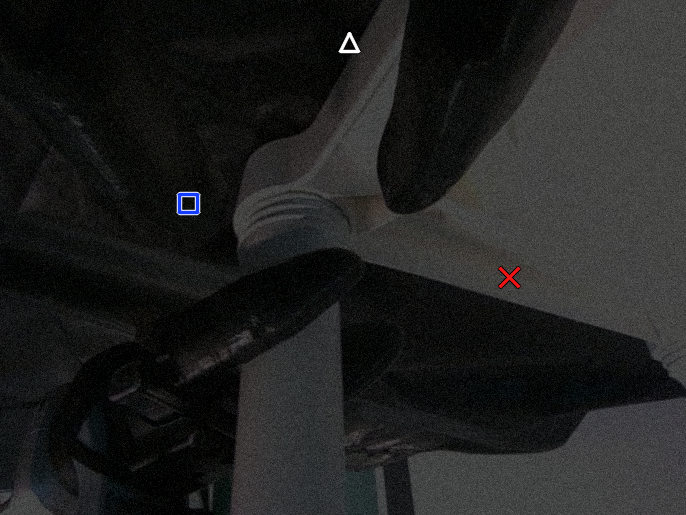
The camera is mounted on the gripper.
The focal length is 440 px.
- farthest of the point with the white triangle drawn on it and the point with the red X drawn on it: the point with the red X drawn on it
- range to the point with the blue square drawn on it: 9 centimetres
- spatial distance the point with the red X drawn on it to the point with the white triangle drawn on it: 17 centimetres
